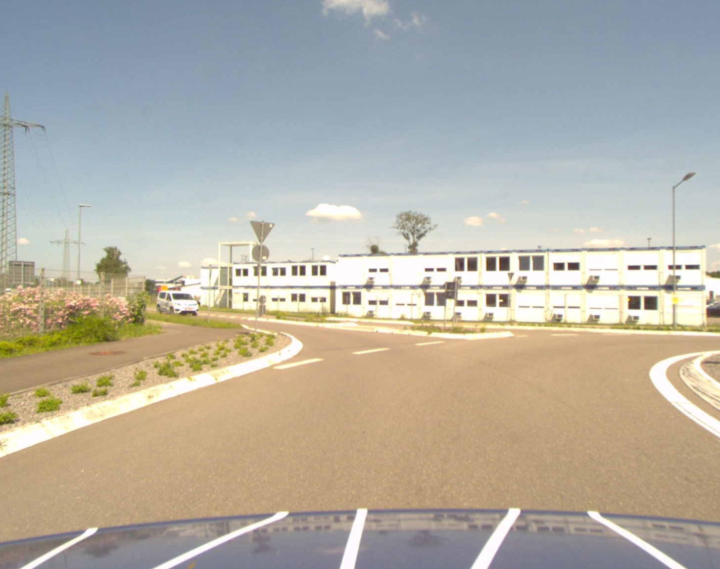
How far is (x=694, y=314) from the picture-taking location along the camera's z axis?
30196mm

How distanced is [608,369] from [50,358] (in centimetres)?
1219

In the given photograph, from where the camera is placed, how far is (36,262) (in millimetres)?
45187

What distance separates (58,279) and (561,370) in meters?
12.8

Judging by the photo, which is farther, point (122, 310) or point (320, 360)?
point (122, 310)

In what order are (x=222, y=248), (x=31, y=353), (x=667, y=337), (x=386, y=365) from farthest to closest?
(x=222, y=248)
(x=667, y=337)
(x=31, y=353)
(x=386, y=365)

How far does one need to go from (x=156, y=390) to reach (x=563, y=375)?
24.0 ft

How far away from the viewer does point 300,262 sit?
49.0 m

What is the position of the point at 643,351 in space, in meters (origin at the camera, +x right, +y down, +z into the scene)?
(8.23, 1.93, 13.01)

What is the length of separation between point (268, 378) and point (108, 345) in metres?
7.01

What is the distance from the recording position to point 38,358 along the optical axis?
408 inches

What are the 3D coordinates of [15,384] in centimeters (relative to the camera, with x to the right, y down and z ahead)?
(-578, 168, 760)

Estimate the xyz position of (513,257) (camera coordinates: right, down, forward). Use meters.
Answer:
(11.79, -2.12, 34.50)

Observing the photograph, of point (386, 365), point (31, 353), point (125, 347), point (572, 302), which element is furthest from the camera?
point (572, 302)

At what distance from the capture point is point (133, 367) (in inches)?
375

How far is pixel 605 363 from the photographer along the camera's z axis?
33.8 feet

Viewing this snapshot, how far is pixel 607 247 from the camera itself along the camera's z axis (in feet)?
106

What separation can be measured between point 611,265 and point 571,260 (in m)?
2.62

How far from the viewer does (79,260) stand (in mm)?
32611

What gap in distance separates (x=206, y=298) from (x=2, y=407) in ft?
189

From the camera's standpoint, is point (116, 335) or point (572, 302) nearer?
point (116, 335)

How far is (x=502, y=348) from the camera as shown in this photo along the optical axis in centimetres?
1376

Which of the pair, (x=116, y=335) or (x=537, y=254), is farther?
(x=537, y=254)
